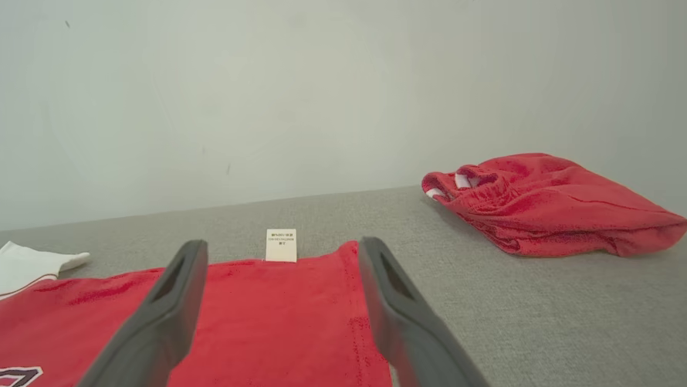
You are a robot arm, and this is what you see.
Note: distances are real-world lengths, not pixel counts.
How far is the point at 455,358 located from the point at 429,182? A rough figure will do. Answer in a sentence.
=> A straight line from the point at 455,358 to the point at 429,182 would be 36 cm long.
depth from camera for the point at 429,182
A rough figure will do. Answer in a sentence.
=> The point at 429,182 is at a depth of 42 cm.
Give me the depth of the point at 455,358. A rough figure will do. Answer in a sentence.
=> From where the picture was taken, the point at 455,358 is about 7 cm away.
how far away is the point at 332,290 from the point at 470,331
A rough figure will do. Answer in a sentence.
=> From the point at 470,331 to the point at 332,290 it is 10 cm.
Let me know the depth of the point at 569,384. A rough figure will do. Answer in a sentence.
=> The range from the camera to the point at 569,384 is 21 cm.
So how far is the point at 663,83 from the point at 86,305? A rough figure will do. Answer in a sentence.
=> Measured in 3D, the distance from the point at 663,83 to the point at 86,305 is 81 cm.
